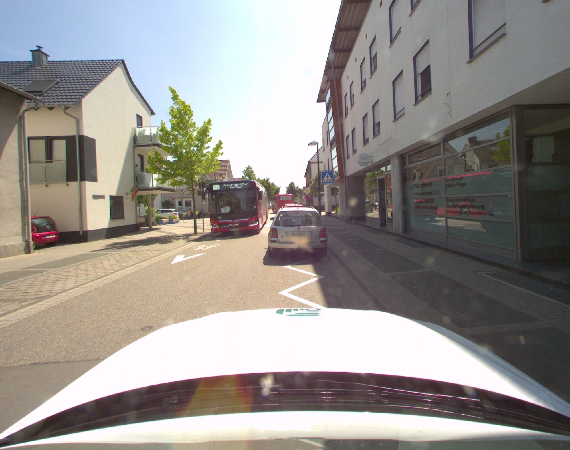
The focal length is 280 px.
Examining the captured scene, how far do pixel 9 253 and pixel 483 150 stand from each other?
1625cm

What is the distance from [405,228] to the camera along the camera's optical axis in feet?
35.6

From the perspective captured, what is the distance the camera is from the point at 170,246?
39.1 feet

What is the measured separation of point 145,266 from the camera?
318 inches

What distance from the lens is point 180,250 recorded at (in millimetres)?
10632

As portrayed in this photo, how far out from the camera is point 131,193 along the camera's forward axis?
18.3 m

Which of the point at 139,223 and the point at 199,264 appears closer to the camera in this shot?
the point at 199,264

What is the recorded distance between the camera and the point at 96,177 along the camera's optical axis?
49.4 feet

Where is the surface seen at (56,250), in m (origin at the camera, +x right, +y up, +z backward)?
(-9.34, -1.01, -11.87)

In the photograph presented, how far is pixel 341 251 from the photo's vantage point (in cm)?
814

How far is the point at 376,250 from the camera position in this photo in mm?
8353

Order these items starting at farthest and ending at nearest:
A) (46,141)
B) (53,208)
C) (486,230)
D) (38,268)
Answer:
1. (46,141)
2. (53,208)
3. (38,268)
4. (486,230)

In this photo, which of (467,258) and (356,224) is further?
(356,224)

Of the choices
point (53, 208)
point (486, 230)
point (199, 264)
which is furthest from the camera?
point (53, 208)

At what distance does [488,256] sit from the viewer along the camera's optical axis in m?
6.03

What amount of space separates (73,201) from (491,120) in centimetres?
1743

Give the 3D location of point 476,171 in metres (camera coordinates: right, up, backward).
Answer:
(4.58, 1.27, -6.40)

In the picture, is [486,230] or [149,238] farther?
[149,238]

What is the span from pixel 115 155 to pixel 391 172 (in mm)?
15719

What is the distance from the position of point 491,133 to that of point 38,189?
19311 millimetres

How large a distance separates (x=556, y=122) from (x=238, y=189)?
12.4 metres

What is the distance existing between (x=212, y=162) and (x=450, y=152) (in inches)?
552

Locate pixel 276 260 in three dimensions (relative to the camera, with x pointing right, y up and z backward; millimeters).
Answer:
(-207, -943, -7764)
